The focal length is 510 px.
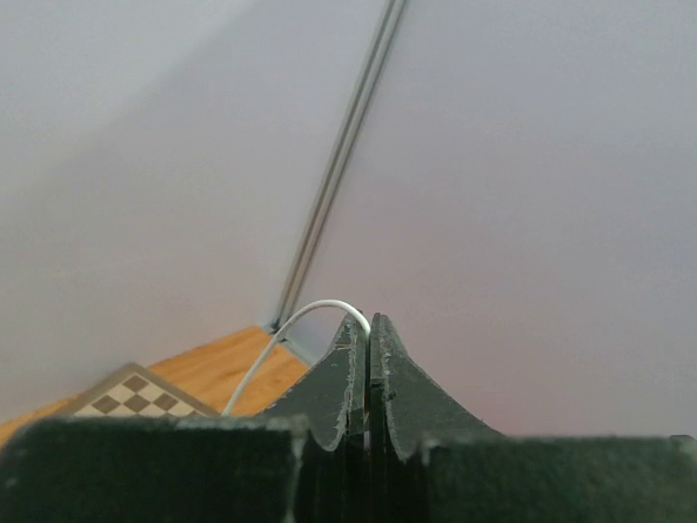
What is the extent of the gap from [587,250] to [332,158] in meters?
0.500

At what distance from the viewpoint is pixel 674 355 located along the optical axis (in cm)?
73.8

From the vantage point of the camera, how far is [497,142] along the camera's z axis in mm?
831

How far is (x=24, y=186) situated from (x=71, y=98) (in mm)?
111

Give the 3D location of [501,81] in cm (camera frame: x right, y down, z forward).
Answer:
(24.7, -29.0, 80.9)

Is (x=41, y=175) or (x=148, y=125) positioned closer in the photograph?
(x=41, y=175)

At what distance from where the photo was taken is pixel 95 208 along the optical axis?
0.662 metres

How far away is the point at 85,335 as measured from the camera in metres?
0.762

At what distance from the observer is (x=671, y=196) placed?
0.703 metres

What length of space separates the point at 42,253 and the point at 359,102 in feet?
1.894

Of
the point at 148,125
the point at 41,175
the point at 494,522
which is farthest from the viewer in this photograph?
the point at 148,125

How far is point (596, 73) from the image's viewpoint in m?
0.728

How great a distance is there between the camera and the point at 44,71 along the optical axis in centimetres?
52.9

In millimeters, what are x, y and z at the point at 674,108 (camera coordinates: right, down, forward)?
(452, -212, 681)

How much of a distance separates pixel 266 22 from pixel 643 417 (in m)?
0.824

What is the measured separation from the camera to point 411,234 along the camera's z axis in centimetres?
95.5

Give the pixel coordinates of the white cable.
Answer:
(328, 302)

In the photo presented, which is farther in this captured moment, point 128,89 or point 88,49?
point 128,89
